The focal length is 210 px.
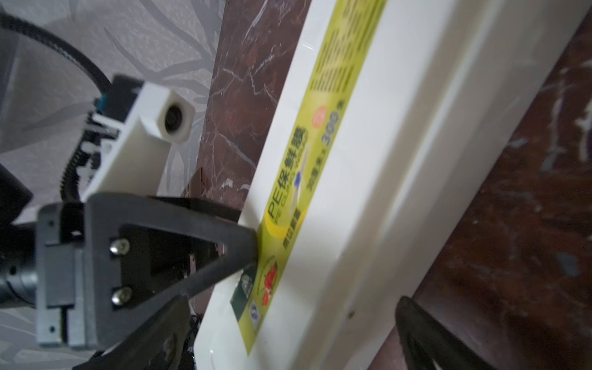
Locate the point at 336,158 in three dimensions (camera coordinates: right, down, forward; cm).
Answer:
(1.8, -1.0, 7.9)

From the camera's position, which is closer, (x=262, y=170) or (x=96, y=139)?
(x=262, y=170)

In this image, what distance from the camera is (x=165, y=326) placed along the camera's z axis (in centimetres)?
7.8

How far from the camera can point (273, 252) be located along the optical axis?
100 mm

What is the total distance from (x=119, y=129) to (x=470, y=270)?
21.6cm

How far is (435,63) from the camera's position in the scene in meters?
0.060

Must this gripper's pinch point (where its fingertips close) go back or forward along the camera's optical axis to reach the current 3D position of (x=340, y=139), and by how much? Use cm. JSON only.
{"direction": "back", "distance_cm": 1.7}

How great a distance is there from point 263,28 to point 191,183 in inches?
12.71

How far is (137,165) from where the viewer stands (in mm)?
137

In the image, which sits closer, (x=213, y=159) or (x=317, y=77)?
(x=317, y=77)

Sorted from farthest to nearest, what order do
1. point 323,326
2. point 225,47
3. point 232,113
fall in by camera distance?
point 225,47, point 232,113, point 323,326

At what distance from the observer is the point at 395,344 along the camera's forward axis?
0.129m

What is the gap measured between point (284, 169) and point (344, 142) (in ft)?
0.120

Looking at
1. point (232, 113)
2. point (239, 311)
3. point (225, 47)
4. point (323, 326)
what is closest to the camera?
point (323, 326)

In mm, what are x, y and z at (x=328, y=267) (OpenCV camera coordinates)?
(14, 28, 75)

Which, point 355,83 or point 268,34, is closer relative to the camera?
point 355,83

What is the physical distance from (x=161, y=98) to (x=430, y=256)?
0.184m

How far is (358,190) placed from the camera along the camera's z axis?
0.231 ft

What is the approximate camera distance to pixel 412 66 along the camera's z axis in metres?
0.061

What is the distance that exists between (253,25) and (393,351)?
461 mm

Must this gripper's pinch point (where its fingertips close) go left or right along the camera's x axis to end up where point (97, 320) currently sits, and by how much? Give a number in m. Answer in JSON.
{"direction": "left", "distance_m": 0.082}

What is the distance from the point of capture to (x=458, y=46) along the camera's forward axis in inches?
2.40

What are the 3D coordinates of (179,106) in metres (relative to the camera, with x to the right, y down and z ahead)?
(-0.081, -0.054, 0.152)

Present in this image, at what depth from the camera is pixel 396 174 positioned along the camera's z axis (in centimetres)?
7.0

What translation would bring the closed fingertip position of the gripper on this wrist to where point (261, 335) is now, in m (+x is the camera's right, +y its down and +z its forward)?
(-0.014, 0.015, 0.003)

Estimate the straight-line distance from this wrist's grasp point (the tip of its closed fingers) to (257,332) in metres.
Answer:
0.022

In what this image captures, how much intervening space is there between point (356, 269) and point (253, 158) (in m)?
0.245
